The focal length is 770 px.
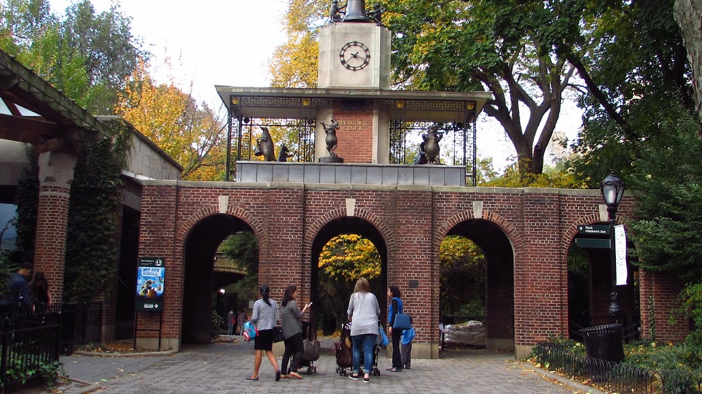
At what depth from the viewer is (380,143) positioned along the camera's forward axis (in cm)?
2204

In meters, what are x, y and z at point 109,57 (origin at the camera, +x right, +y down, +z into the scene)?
(-15.59, -9.07, 49.80)

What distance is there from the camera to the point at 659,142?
850 inches

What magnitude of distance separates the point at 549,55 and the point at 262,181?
47.2 feet

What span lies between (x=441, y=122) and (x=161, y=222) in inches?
346

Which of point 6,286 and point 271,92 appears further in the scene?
point 271,92

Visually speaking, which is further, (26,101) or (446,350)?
(446,350)

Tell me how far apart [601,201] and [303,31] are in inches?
702

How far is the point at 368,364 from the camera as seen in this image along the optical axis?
1320 cm

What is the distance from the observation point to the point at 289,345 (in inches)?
524

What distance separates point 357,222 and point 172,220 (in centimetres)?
503

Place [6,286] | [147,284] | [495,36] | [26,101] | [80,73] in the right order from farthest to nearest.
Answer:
[80,73] → [495,36] → [147,284] → [26,101] → [6,286]

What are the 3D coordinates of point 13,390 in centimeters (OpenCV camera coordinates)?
(-444, 255, 1026)

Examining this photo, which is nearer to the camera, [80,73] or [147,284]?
[147,284]

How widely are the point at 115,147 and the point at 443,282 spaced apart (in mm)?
15038

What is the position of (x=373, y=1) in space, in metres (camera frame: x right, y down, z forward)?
(0.82, -7.12, 27.90)

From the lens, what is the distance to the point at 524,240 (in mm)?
19419

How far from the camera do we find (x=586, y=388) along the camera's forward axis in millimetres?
12115

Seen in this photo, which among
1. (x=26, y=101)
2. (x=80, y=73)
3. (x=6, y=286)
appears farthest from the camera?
(x=80, y=73)

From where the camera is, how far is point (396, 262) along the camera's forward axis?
757 inches

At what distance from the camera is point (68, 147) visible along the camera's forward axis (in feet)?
59.4

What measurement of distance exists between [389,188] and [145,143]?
8561 mm

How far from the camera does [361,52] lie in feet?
74.2
